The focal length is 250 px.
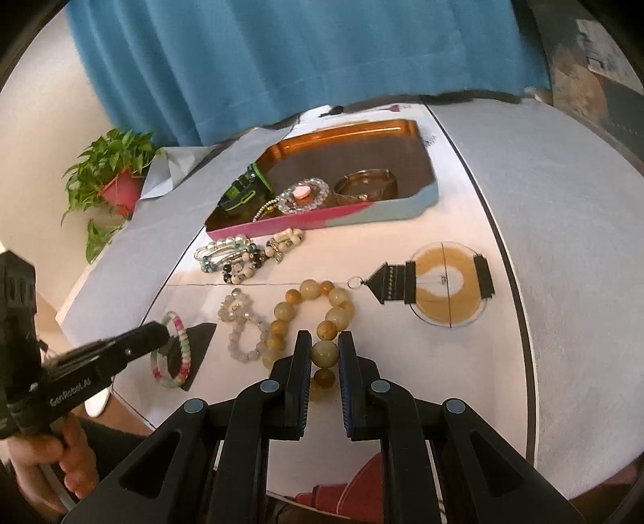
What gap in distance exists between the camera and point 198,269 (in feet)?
0.775

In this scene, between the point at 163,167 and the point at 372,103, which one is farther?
the point at 163,167

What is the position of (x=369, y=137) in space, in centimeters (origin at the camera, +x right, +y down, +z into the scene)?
(7.4, -21.0, 34.1)

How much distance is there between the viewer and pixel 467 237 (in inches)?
6.00

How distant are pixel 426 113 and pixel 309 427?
50.5 centimetres

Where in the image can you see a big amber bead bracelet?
(333, 318)

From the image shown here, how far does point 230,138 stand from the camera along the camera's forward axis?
647 millimetres

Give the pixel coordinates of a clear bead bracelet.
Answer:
(241,327)

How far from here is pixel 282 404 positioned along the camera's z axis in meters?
0.071

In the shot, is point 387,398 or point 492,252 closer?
point 387,398

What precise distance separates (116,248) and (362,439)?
66.7 cm

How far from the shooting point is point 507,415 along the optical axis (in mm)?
75

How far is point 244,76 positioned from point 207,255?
21.76 inches

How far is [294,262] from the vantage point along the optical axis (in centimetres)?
19.2

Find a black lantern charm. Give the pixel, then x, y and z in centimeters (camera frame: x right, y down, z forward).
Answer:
(447, 286), at (7.4, 0.8, 13.4)

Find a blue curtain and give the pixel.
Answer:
[302,53]

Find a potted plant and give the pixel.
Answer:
[117, 177]

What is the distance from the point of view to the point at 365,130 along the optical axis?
351 millimetres

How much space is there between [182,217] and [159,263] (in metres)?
0.116

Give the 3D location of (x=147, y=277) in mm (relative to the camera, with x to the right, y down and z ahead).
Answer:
(-235, 6, 275)

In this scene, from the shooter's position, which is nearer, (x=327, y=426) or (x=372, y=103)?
(x=327, y=426)

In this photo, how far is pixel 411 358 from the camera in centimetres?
11.5
